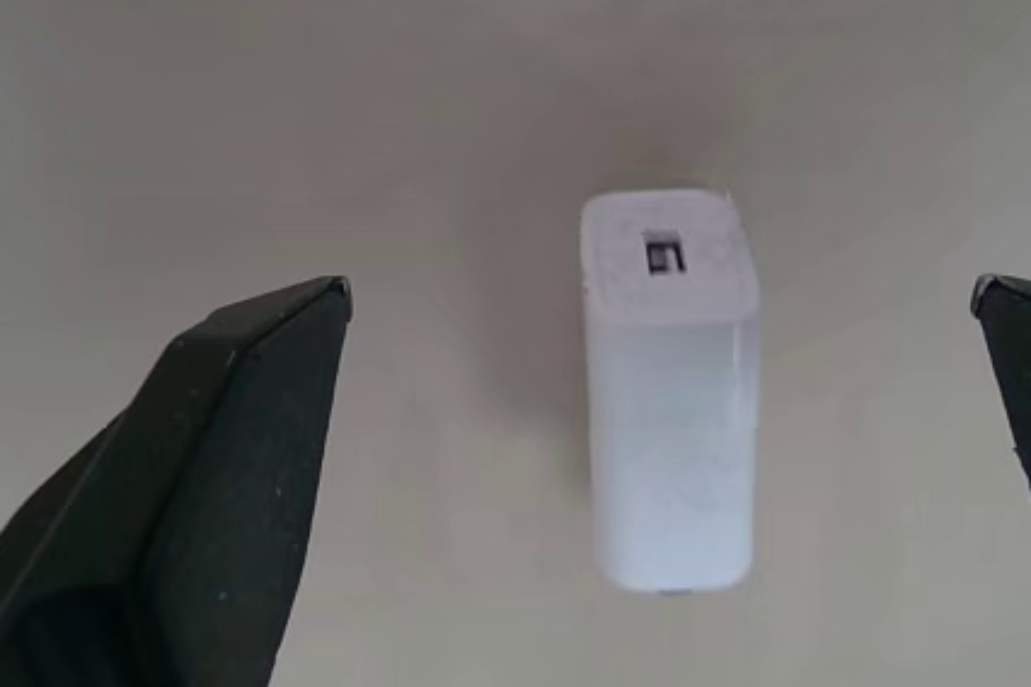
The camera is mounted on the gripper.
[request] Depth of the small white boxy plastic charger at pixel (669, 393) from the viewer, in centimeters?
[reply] roughly 11.8 centimeters
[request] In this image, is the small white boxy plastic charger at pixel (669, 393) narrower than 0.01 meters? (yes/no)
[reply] no
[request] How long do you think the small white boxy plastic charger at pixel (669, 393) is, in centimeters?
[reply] roughly 5.5 centimeters
